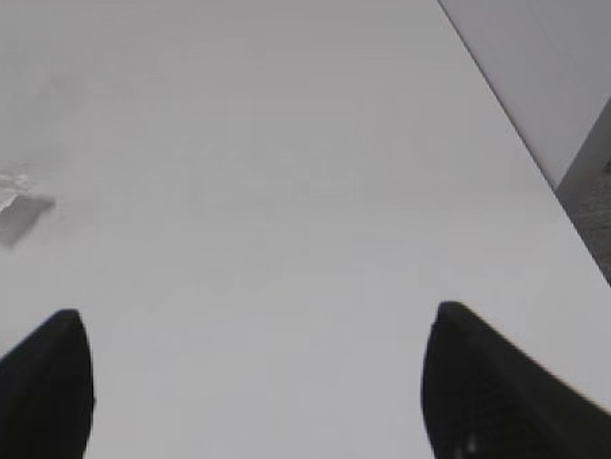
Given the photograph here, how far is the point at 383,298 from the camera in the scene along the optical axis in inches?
14.69

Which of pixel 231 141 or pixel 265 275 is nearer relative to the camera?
pixel 265 275

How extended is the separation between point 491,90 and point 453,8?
0.291 feet

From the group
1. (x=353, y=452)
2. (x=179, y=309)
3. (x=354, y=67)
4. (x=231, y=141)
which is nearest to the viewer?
(x=353, y=452)

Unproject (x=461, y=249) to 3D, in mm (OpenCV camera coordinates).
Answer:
(92, 12, 398)

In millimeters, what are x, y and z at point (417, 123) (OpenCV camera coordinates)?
(76, -73, 460)

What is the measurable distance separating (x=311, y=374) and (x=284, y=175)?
0.449ft

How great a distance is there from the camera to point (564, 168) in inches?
16.69

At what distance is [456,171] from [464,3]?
15.8 centimetres

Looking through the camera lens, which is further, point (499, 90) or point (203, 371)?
point (499, 90)

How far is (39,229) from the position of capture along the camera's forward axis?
15.18 inches

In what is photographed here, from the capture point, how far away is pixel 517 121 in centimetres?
46.5

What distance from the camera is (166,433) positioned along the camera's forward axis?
32.0 centimetres

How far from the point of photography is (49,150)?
424 millimetres

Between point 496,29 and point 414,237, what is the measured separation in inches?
6.98

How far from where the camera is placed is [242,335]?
353mm

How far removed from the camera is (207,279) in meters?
0.374

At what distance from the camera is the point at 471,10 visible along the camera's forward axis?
505mm

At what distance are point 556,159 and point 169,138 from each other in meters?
0.249

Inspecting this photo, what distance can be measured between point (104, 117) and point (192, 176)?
0.082 m

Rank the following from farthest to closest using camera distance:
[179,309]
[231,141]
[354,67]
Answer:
[354,67], [231,141], [179,309]

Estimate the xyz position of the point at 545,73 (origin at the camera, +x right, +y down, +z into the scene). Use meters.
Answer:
(0.150, -0.098, 0.426)
